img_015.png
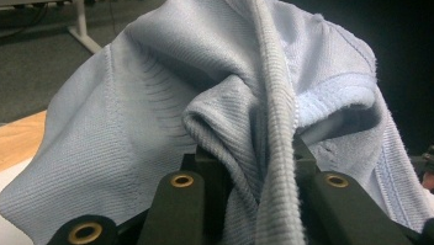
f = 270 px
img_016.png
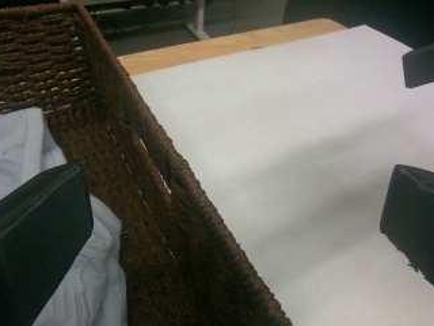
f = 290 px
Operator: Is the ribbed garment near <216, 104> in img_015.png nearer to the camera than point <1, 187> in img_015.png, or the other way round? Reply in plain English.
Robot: The nearer one is the ribbed garment near <216, 104> in img_015.png.
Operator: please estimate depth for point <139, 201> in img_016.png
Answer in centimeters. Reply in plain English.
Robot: Point <139, 201> in img_016.png sits about 26.7 cm away.
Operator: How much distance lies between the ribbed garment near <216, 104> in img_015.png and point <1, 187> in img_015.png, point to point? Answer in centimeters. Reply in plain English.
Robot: Somewhere around 34.2 cm.
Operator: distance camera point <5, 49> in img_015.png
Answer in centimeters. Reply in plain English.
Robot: Somewhere near 144.5 cm.
